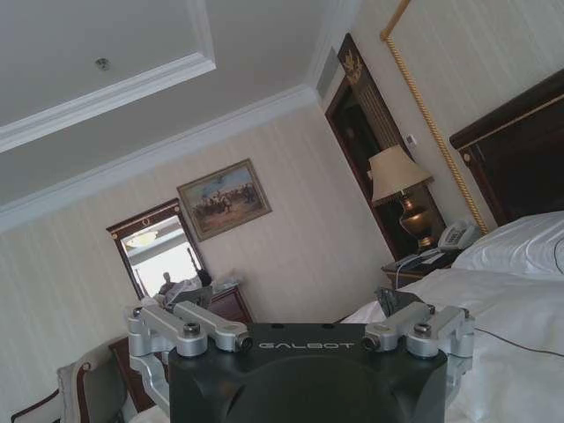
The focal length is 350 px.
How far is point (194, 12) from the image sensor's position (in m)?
2.17

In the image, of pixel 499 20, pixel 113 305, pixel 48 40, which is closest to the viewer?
pixel 499 20

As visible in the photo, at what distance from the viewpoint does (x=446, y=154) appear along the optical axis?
2113 millimetres

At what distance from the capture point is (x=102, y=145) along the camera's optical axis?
10.143 feet

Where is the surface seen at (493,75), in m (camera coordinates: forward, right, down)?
(1.582, 0.995, -0.641)

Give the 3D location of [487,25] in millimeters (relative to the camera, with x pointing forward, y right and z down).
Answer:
(1505, 923, -827)

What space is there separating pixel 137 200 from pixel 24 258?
3.974ft

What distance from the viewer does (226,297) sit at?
9.776ft

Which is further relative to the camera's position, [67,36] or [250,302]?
[250,302]

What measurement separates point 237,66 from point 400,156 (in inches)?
59.85

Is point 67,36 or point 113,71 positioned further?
point 113,71

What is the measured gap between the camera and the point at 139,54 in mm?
2357

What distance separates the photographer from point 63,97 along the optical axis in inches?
95.51

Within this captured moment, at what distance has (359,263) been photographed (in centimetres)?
360.2

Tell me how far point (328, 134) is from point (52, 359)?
3.55 m

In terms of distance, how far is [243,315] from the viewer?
9.763ft

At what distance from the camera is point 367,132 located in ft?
11.68

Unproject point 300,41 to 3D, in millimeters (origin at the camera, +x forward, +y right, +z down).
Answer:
(2895, 188, -1450)

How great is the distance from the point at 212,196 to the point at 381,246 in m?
1.84

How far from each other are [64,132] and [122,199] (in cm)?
99.1

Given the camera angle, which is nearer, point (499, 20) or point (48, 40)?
point (499, 20)

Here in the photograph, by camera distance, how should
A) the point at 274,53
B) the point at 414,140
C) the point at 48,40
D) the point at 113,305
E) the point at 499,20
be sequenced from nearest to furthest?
1. the point at 499,20
2. the point at 48,40
3. the point at 414,140
4. the point at 274,53
5. the point at 113,305

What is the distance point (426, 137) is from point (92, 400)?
3113mm
